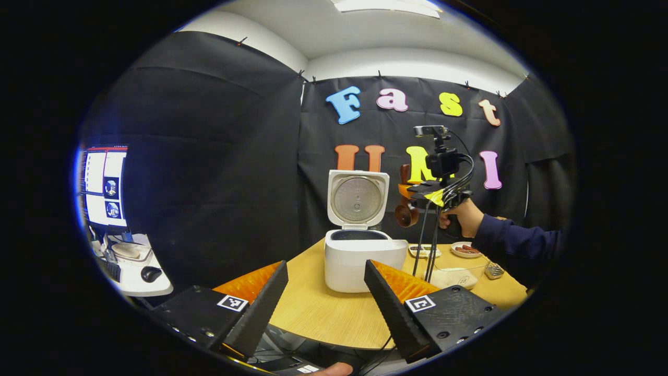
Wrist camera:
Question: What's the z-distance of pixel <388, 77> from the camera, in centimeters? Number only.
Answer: 94.1

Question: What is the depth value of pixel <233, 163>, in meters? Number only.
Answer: 0.676

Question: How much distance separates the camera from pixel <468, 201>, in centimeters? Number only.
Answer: 26.8

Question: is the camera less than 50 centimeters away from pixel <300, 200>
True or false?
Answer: False

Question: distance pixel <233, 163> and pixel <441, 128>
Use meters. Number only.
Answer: 0.815

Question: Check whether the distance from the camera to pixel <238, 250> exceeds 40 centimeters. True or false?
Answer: True

